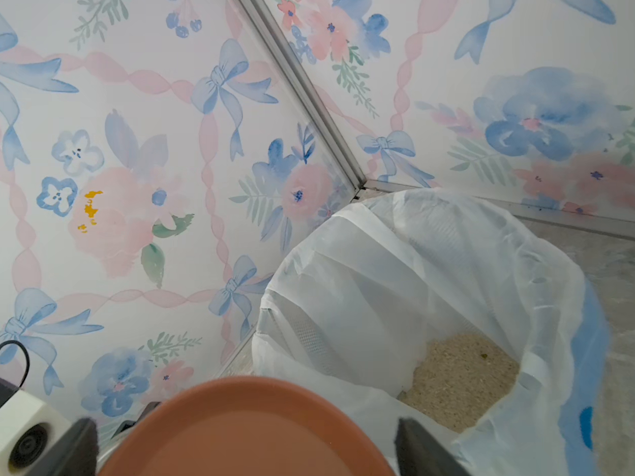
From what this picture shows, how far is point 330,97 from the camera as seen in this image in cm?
74.6

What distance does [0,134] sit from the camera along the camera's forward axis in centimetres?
43.4

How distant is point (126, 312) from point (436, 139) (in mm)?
651

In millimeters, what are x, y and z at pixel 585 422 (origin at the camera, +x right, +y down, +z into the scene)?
(167, 110, 252)

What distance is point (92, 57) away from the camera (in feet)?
1.621

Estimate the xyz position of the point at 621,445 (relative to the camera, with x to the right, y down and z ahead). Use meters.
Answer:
(0.290, 0.190, 0.395)

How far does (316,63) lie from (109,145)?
420 mm

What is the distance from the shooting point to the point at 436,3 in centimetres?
47.3

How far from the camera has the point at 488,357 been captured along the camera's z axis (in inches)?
17.85

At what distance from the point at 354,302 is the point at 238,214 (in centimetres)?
41.7

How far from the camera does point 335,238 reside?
37.2 centimetres

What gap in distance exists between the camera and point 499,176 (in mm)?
623

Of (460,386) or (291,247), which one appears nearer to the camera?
(460,386)

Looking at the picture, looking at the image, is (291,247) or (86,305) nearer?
(86,305)

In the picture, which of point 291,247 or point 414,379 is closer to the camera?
point 414,379

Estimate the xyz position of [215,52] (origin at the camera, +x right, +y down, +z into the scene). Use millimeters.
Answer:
(-196, -327, 626)

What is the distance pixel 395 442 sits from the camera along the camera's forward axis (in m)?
0.104

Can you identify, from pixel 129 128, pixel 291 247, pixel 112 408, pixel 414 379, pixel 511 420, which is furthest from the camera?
pixel 291 247

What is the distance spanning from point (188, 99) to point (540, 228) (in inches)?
24.04

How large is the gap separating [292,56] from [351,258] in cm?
50.2

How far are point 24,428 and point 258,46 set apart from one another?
70.0cm

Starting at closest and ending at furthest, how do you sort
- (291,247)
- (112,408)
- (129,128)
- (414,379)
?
1. (414,379)
2. (129,128)
3. (112,408)
4. (291,247)

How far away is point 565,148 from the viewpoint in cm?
51.9
